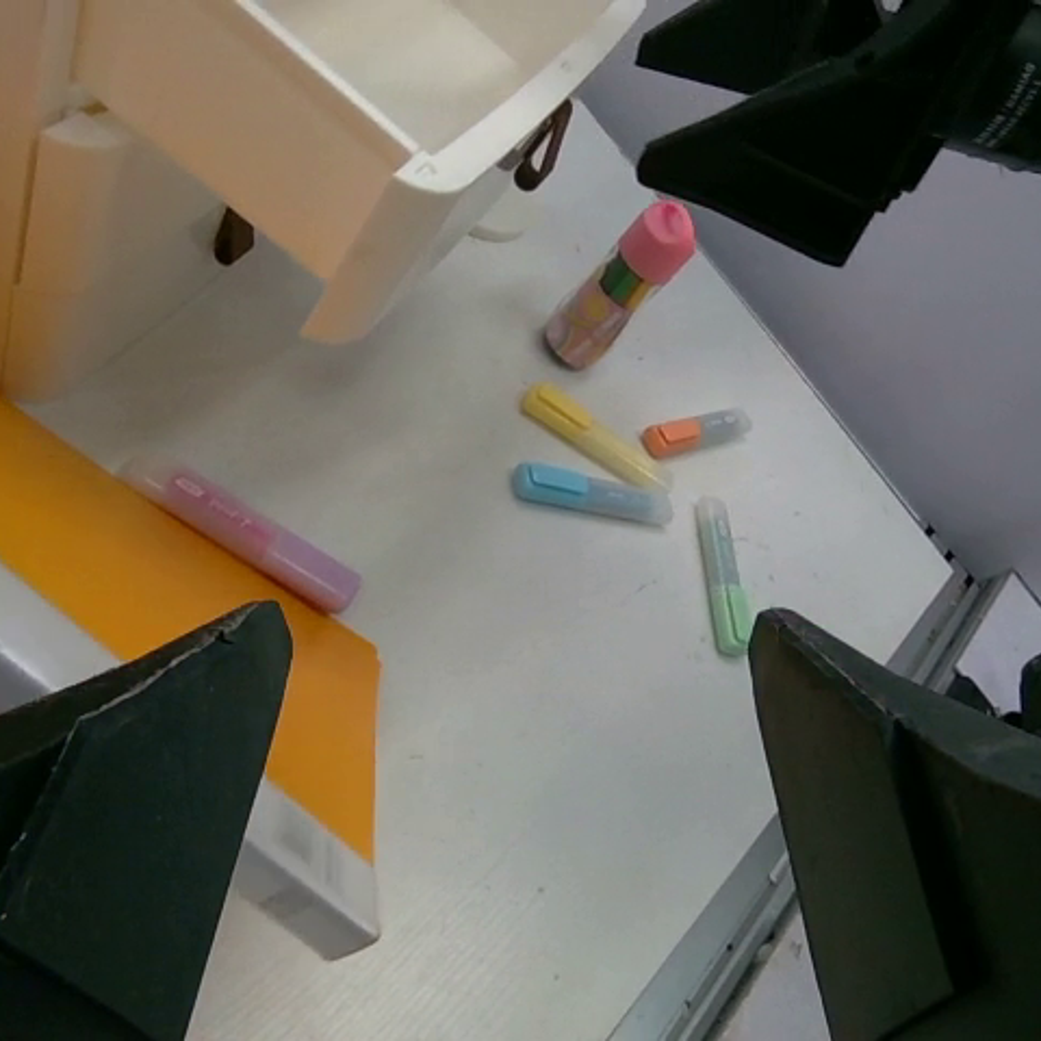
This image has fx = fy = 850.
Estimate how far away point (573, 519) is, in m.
0.538
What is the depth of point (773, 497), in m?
0.669
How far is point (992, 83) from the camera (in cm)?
28.4
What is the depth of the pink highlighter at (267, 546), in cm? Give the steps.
Actual size: about 12.2 cm
Edge pixels: (132, 460), (352, 600)
Size in pixels = sqrt((352 - 132)^2 + (600 - 460)^2) = 261 px
Depth = focal length * actual size / size in pixels = 850 * 12.2 / 261 = 39.7 cm
